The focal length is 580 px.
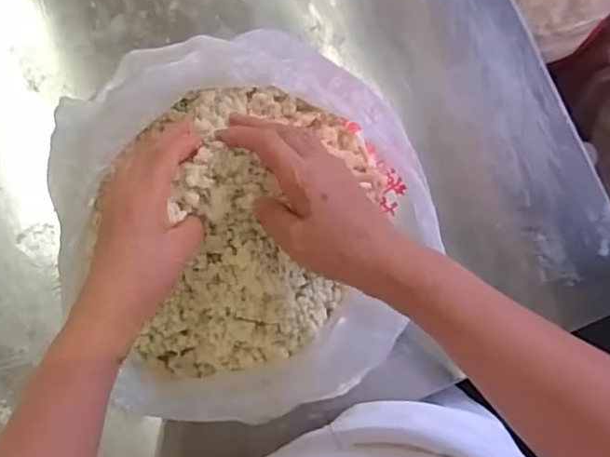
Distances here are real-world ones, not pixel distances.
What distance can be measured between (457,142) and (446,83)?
0.197 feet

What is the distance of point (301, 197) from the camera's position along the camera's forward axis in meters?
0.39

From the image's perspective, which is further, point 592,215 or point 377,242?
point 592,215

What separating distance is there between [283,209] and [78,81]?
0.29 m

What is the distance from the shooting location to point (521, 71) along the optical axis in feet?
1.96

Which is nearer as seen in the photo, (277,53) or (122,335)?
(122,335)

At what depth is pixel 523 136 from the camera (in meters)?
0.60

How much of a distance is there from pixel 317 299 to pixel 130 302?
18.0cm

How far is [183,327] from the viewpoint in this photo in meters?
0.49

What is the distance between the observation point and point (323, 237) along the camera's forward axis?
38.5 centimetres

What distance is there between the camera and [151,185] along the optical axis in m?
0.39

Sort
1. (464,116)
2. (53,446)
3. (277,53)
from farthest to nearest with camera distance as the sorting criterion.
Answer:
(464,116), (277,53), (53,446)

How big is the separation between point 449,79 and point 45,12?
40.6cm

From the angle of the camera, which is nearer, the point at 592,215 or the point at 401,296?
the point at 401,296

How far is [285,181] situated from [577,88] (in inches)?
34.98

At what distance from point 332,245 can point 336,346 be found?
0.433 feet

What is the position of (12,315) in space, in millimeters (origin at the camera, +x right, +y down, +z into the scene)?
(-296, 87, 552)

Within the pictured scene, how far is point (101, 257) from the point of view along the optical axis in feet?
1.25

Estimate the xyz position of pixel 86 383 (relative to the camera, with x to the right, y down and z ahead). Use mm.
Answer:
(-136, 95, 346)

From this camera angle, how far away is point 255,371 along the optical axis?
18.47 inches

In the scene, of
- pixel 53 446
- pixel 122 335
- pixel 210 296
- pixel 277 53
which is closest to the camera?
pixel 53 446

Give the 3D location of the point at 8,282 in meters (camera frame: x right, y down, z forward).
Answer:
(-0.299, 0.054, 0.550)

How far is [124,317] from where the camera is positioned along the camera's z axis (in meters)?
0.37
